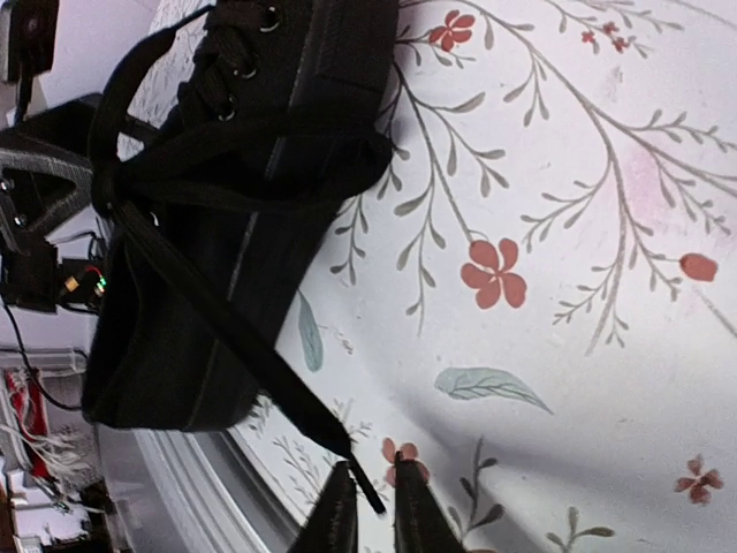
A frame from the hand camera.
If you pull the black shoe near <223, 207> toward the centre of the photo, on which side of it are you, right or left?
right
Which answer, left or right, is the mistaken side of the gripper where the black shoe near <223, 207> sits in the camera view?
right
